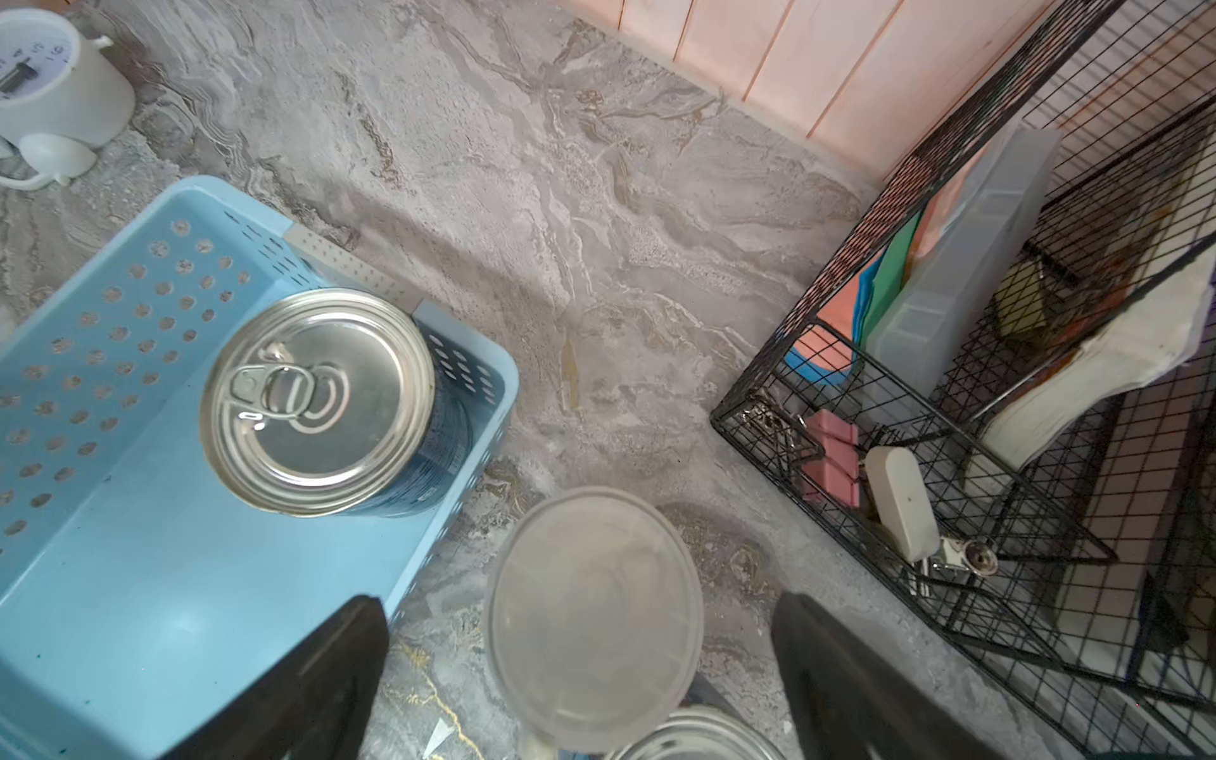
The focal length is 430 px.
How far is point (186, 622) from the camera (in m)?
0.24
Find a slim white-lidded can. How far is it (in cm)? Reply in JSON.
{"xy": [596, 619], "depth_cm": 12.7}
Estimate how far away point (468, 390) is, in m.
0.27
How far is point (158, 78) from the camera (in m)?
0.35
